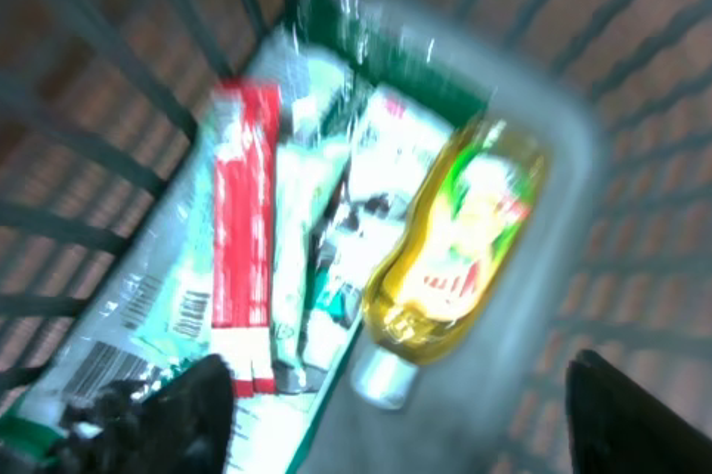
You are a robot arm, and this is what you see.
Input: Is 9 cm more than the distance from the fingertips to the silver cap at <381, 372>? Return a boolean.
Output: False
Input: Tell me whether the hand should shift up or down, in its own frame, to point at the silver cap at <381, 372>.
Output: Down
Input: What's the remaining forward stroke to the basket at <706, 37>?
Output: 0.164 m
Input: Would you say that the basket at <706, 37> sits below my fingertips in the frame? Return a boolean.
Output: False
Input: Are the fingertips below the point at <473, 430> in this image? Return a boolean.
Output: False
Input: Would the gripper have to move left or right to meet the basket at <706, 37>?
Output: Right
